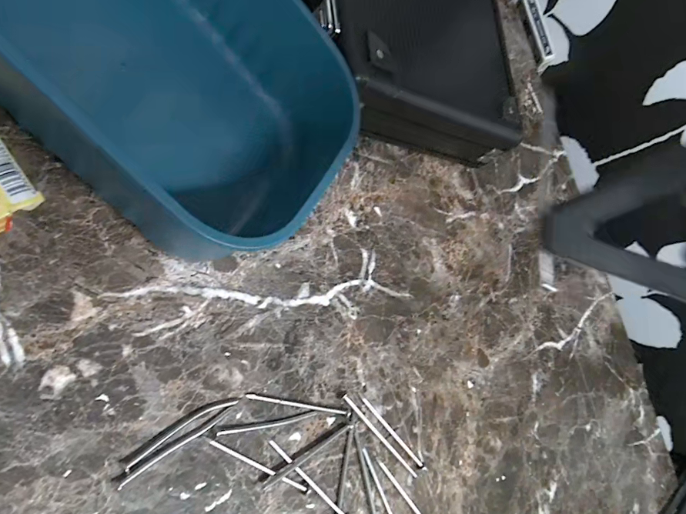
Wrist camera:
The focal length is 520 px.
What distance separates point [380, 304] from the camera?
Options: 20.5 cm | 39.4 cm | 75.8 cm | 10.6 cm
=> 39.4 cm
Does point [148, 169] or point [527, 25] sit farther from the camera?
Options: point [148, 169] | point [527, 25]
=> point [527, 25]
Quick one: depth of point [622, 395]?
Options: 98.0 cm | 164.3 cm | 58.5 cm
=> 58.5 cm
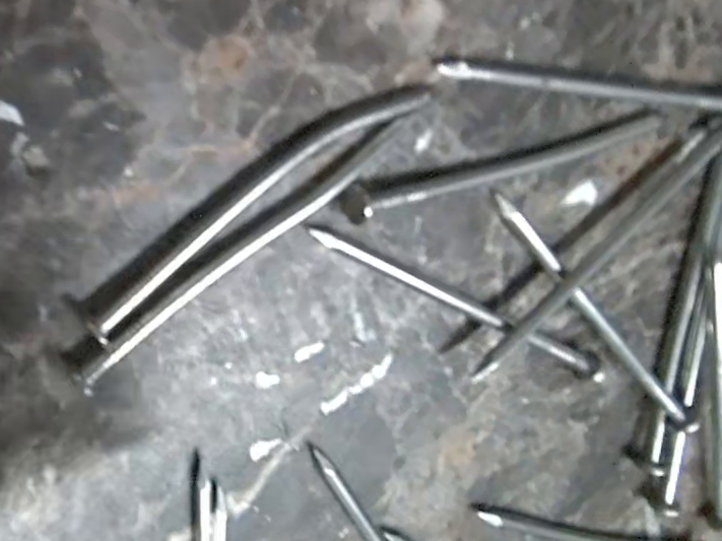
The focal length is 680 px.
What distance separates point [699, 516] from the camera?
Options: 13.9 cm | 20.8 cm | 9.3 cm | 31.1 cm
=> 20.8 cm
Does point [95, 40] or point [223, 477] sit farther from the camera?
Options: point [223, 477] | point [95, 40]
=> point [223, 477]
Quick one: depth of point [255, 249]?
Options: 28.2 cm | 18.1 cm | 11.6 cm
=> 11.6 cm
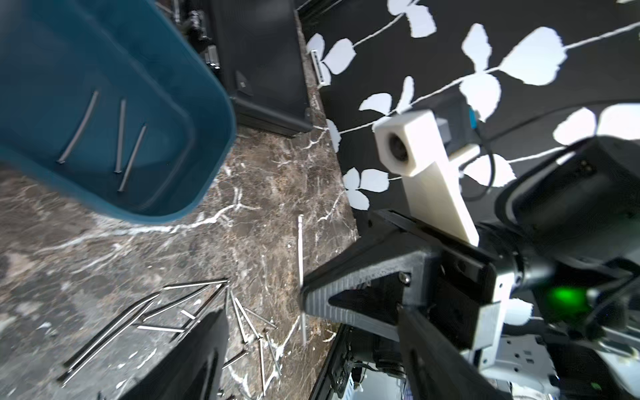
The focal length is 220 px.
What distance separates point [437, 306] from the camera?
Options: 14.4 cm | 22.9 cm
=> 14.4 cm
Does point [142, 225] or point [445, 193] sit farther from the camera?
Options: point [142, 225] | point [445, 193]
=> point [142, 225]
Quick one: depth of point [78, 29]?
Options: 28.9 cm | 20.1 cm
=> 20.1 cm
